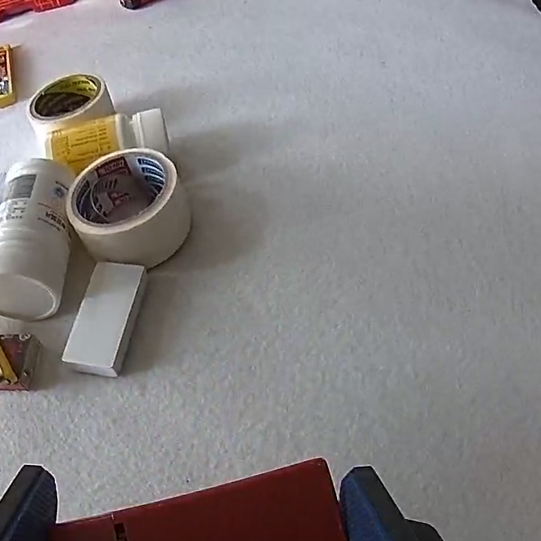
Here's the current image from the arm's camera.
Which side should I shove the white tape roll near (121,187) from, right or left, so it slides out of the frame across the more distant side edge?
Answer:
left
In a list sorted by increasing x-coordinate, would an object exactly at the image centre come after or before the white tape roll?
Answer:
after
